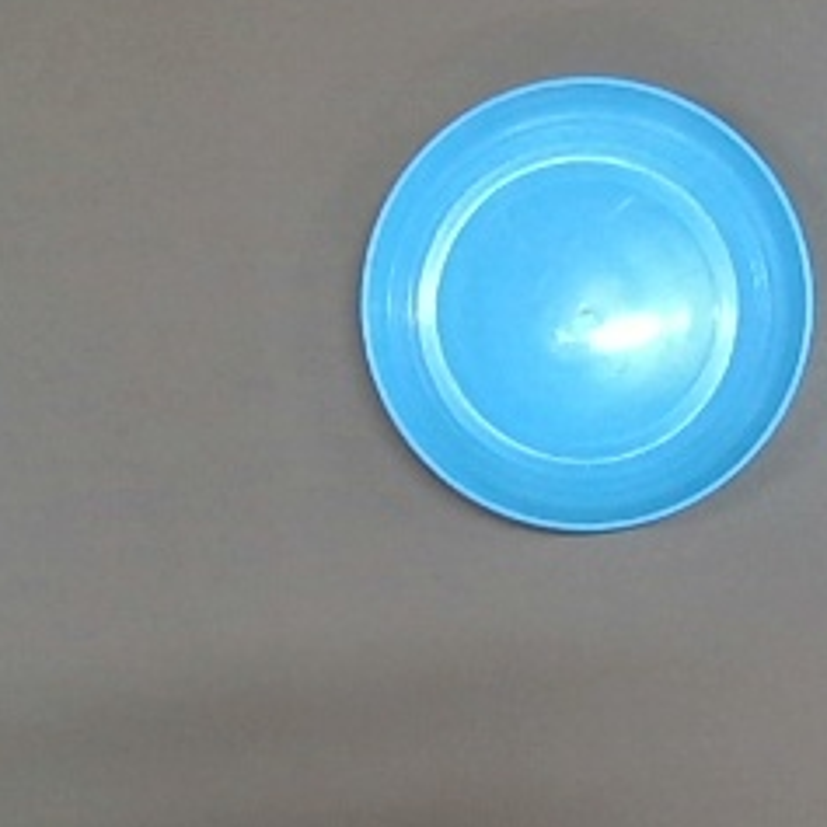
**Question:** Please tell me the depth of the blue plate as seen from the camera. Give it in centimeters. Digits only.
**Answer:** 60.5

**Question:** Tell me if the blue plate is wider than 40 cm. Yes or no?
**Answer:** no

